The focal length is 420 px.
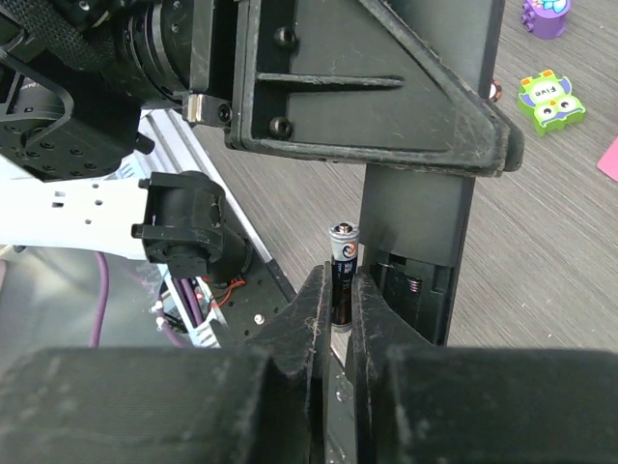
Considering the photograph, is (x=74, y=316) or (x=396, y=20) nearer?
(x=396, y=20)

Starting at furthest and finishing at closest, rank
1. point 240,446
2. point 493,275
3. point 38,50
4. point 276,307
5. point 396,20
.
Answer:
point 276,307, point 493,275, point 38,50, point 396,20, point 240,446

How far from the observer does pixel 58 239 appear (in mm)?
369

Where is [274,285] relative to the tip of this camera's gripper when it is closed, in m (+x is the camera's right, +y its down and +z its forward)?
(-0.049, 0.042, 0.319)

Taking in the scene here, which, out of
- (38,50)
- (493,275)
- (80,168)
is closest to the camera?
(38,50)

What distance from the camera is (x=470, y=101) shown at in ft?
0.366

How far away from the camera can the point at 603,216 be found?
0.378 m

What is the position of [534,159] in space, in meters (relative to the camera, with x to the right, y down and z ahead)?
(0.243, -0.078, 0.425)

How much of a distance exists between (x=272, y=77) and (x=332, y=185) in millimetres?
367

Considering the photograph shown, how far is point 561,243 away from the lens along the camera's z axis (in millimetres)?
383

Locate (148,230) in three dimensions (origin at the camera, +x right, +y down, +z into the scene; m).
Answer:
(-0.134, -0.001, 0.367)

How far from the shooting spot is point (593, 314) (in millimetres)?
350

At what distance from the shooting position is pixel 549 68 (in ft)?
1.511

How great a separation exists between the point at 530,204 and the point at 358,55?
35.0 cm

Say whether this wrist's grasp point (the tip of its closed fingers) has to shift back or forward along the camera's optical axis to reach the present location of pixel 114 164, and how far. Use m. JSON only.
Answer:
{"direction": "forward", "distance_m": 0.100}

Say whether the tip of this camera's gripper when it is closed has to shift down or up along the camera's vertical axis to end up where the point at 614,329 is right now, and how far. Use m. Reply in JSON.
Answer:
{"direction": "down", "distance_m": 0.068}

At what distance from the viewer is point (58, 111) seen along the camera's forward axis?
0.221 m

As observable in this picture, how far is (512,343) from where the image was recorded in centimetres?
36.6

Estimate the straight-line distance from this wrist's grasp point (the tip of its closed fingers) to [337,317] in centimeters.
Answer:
1.3

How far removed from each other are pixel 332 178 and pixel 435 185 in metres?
0.381

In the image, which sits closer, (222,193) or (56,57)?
(56,57)

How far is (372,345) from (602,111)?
0.479m

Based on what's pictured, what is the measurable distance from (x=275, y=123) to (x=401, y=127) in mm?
44

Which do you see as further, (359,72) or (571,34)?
(571,34)

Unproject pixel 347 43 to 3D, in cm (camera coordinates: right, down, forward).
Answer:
(1.3, -6.1, 13.4)

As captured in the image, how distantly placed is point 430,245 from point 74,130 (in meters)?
0.188

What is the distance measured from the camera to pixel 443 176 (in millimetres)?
127
